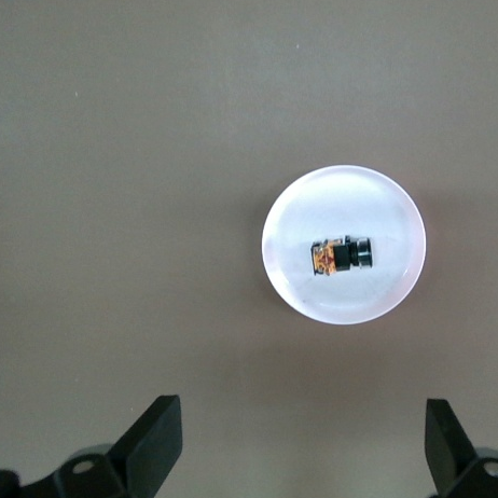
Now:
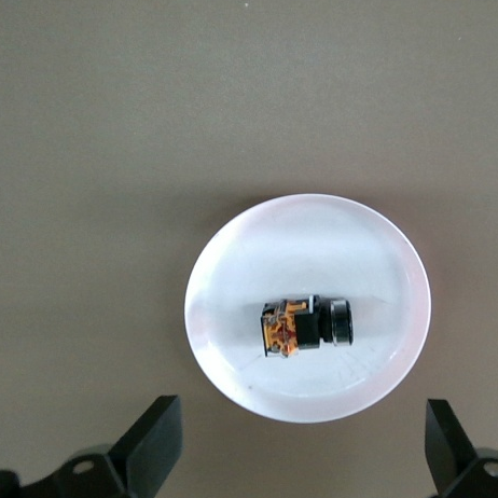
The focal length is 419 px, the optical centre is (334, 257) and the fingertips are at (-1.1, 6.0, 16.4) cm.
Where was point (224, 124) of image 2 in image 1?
[285, 123]
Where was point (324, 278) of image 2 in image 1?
[353, 224]
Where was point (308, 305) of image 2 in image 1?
[342, 241]
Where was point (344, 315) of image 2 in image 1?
[366, 247]
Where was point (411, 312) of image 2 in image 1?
[413, 247]
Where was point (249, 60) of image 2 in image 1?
[300, 81]
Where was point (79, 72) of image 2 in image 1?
[192, 96]
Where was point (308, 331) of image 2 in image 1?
[342, 257]
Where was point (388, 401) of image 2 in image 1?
[400, 312]
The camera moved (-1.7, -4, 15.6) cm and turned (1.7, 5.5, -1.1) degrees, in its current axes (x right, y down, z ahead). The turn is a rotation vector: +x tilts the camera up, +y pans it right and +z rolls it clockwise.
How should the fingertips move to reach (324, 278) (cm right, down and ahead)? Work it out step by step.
In image 1: (353, 224)
Lens distortion: small
Corrected for the turn = (353, 224) rotated by (-1.7, -5.5, 1.1) degrees = (313, 236)
Shift in y = 236 - 278 = -42 px
Pixels from centre = 236 - 257 = -21 px
Depth = (focal length * move down - pixels from centre * move ahead) / shift = (419 * (-4) - (-21) * 15.6) / (-42) = (-1676 - (-327.6)) / (-42) = -1348.4 / (-42) = 32.1 cm
Right of the camera = (x - centre x) * depth / focal length = (324 - 334) * 32.1 / 419 = -0.8 cm
Down from the camera = (y - centre y) * depth / focal length = (278 - 257) * 32.1 / 419 = 1.6 cm
From the fingertips = (right, down, depth) - fingertips = (-0.8, 1.6, 32.1) - (-1.1, 6.0, 16.4) = (0.3, -4.4, 15.7) cm
Between the fingers? no
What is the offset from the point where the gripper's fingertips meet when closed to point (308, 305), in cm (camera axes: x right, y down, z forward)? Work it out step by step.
In image 1: (342, 241)
Lens distortion: small
Corrected for the turn = (342, 241) rotated by (-1.7, -5.5, 1.1) degrees = (302, 253)
Shift in y = 253 - 305 = -52 px
Pixels from centre = 253 - 257 = -4 px
Depth = (focal length * move down - pixels from centre * move ahead) / shift = (419 * (-4) - (-4) * 15.6) / (-52) = (-1676 - (-62.4)) / (-52) = -1613.6 / (-52) = 31.0 cm
Right of the camera = (x - centre x) * depth / focal length = (308 - 334) * 31.0 / 419 = -1.9 cm
Down from the camera = (y - centre y) * depth / focal length = (305 - 257) * 31.0 / 419 = 3.6 cm
From the fingertips = (right, down, depth) - fingertips = (-1.9, 3.6, 31.0) - (-1.1, 6.0, 16.4) = (-0.8, -2.4, 14.6) cm
Between the fingers? no
